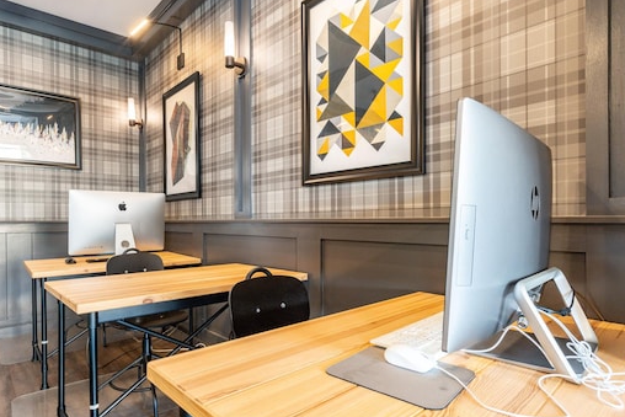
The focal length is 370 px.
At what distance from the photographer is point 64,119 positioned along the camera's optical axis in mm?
3495

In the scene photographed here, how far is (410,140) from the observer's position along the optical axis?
1.65 m

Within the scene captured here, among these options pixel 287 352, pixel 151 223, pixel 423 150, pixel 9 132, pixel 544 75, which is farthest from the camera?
pixel 9 132

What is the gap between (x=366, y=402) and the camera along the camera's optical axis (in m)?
0.62

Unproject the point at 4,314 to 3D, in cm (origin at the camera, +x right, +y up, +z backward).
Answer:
(-271, -93, -303)

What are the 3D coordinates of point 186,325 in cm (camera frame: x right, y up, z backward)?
(-110, -102, -308)

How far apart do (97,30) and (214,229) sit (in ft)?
7.97

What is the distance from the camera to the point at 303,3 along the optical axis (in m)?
2.14

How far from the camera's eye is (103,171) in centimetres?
376

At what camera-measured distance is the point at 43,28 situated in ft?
10.7

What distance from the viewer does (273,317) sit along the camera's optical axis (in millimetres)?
1448

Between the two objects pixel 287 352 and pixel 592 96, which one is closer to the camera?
pixel 287 352

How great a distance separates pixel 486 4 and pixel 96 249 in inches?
100

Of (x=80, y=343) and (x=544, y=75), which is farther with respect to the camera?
(x=80, y=343)

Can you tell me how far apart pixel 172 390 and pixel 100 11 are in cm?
368

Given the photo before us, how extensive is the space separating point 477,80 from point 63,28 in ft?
12.1

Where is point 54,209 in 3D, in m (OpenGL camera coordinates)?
(-2.52, -0.01, -3.42)

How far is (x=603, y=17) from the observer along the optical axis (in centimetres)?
119

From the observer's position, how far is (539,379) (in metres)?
0.72

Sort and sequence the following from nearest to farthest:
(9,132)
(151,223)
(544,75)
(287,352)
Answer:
(287,352), (544,75), (151,223), (9,132)

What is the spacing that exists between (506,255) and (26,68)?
4221mm

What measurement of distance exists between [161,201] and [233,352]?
82.5 inches

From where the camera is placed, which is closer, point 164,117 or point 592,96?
point 592,96
